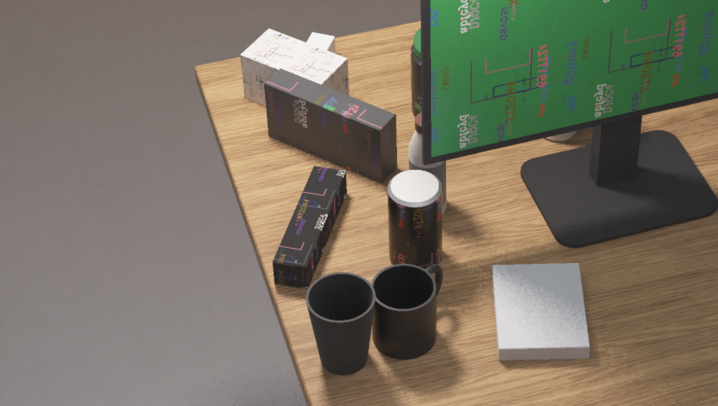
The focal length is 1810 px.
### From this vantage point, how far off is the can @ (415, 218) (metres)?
That's 2.18 m.

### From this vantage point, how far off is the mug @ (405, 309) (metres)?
That's 2.09 m.

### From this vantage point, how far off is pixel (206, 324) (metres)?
That's 3.31 m.

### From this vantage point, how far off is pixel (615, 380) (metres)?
That's 2.11 m.

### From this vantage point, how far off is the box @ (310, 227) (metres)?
That's 2.25 m.

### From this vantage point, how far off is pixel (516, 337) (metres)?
That's 2.13 m.

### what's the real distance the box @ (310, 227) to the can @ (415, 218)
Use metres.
About 0.15 m.

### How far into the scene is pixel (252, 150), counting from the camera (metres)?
It's roughly 2.43 m from the lens.

